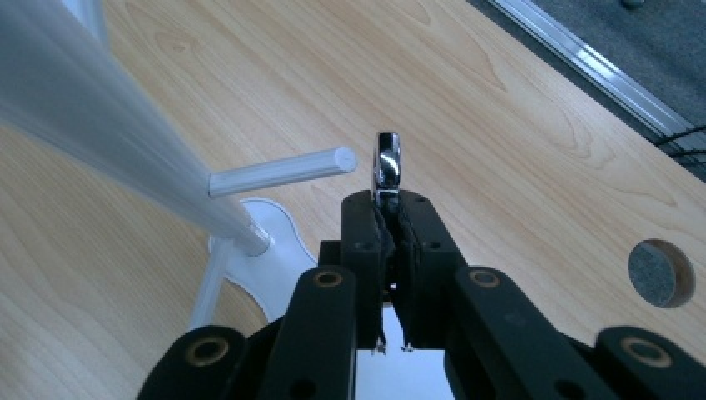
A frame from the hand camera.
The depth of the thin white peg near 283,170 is 10.1 cm.
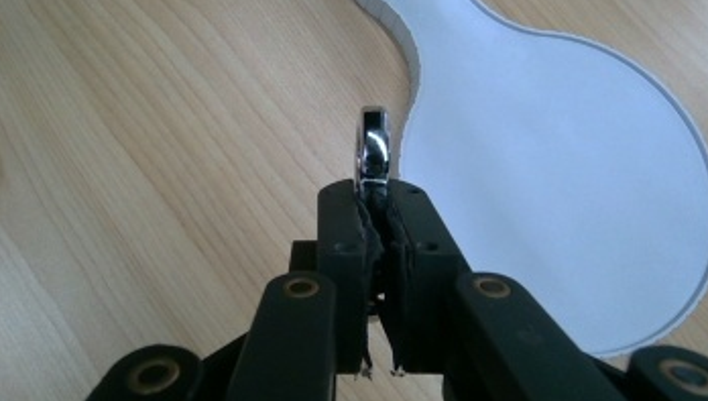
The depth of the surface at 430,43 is 23.7 cm.
